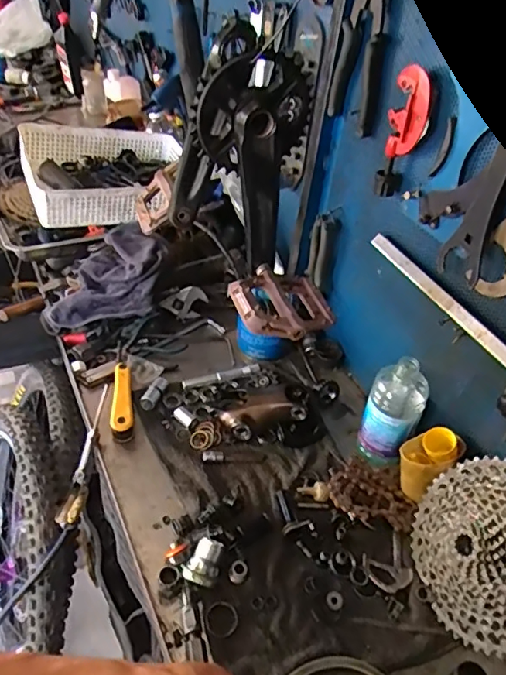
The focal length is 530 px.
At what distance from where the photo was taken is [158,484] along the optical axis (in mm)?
700

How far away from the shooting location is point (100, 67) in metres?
1.656

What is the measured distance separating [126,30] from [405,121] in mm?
1197

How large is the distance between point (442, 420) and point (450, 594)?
0.210 metres

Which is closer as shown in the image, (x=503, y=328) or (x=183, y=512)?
(x=503, y=328)

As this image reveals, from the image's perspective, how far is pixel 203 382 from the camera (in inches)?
33.13

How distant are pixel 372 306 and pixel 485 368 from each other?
0.203 meters

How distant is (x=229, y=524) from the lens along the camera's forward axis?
65.5cm

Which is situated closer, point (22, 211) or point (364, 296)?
point (364, 296)

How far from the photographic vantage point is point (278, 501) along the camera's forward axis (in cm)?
69.0

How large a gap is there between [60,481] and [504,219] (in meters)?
0.831

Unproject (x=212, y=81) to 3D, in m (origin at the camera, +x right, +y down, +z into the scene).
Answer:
(-0.038, -0.238, 0.488)

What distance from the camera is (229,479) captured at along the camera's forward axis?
717mm

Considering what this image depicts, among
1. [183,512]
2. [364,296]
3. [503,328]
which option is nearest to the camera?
[503,328]

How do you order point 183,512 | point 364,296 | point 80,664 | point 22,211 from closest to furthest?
1. point 80,664
2. point 183,512
3. point 364,296
4. point 22,211

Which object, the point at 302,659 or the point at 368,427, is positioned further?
the point at 368,427

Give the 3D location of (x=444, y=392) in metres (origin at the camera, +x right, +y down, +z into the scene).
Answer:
(0.251, 0.072, 0.690)

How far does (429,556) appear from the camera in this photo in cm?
62.2

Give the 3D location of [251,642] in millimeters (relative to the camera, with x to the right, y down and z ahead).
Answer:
(-2, 323, 556)

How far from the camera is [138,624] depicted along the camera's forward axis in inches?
31.43

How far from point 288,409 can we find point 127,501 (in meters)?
0.253

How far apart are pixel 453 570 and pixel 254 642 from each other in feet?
0.749

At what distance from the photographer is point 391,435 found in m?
0.716
